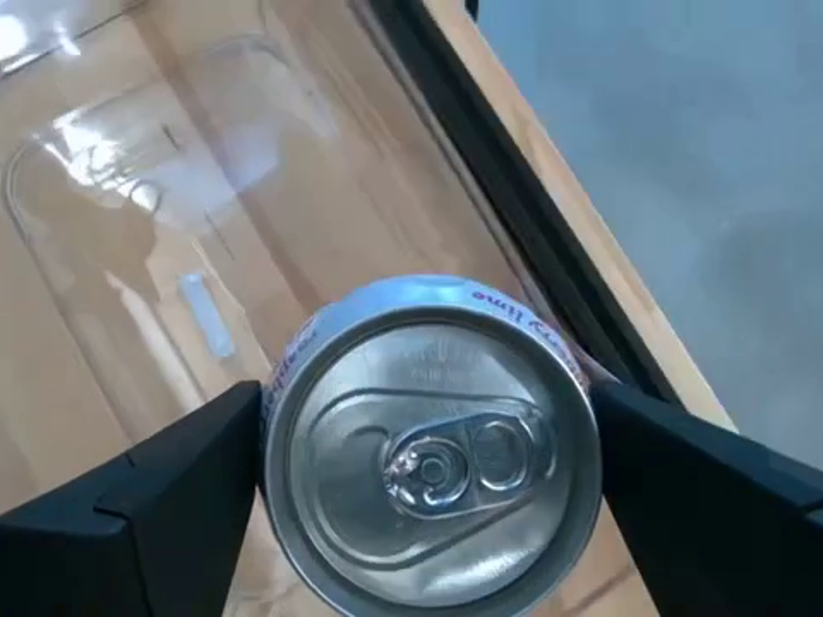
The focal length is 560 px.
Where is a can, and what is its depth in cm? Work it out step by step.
Location: (431, 448)
Endpoints: (263, 446), (599, 446)
Apparent size = 599 - 263 = 336 px
Actual size ≈ 5.6 cm
Depth = focal length * actual size / apparent size = 560 * 5.6 / 336 = 9.3 cm
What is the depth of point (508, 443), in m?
0.092
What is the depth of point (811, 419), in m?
1.139
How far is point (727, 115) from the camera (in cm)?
120.0
